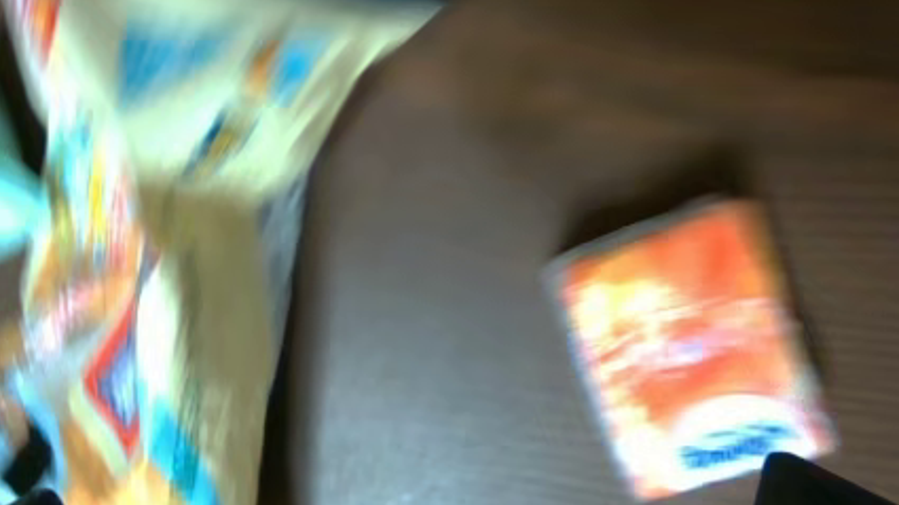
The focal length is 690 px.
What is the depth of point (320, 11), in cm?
16.9
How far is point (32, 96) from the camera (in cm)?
23.6
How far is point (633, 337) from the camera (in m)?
0.18
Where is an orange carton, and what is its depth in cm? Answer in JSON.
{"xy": [690, 356], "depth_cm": 17.8}
